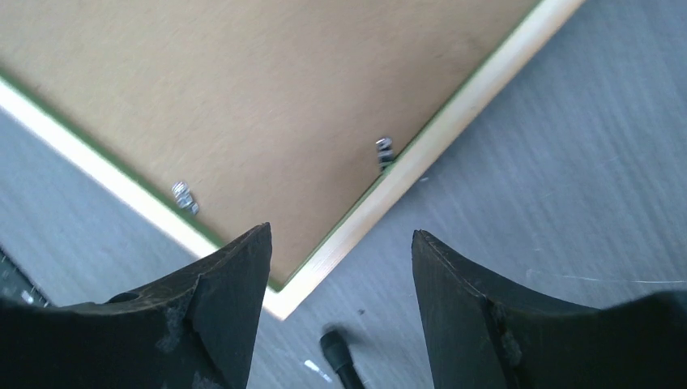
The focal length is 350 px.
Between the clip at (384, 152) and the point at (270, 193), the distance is 7.7 centimeters.
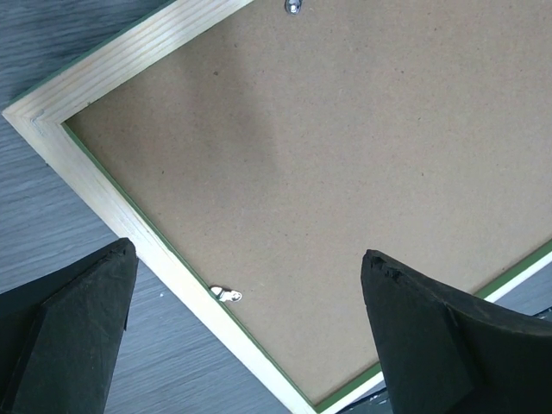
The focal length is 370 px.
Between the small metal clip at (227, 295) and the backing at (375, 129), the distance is 14.0 centimeters.
